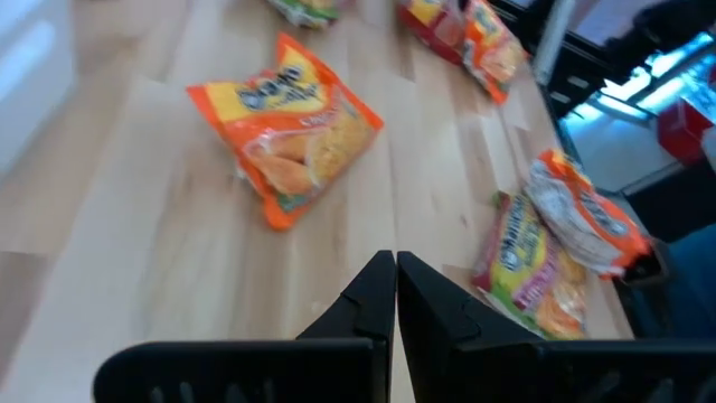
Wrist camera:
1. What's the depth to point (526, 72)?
58 centimeters.
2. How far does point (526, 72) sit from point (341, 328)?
63 centimeters.
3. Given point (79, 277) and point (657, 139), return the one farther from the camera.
Point (657, 139).
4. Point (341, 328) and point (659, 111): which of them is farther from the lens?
Point (659, 111).
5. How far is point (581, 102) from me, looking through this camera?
77 centimeters.
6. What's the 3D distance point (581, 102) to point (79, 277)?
89 centimeters.
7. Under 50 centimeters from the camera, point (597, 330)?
Yep.
